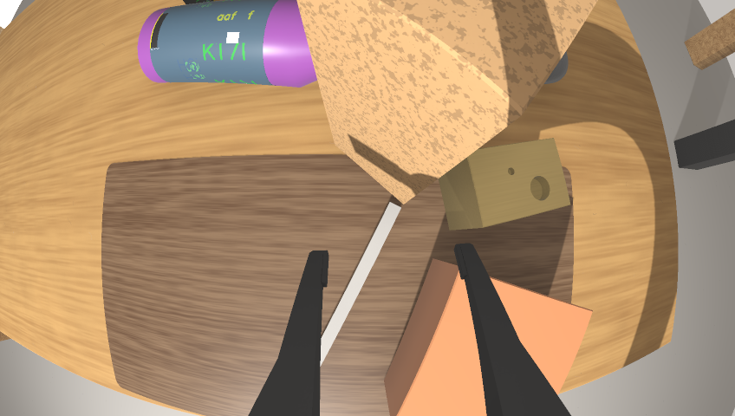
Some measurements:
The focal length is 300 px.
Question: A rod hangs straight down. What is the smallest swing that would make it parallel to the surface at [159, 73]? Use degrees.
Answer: 12

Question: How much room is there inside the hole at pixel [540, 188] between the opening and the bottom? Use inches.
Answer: 0.3

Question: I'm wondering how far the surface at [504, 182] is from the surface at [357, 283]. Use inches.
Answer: 4.7

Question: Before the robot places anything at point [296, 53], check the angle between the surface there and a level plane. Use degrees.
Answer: 54

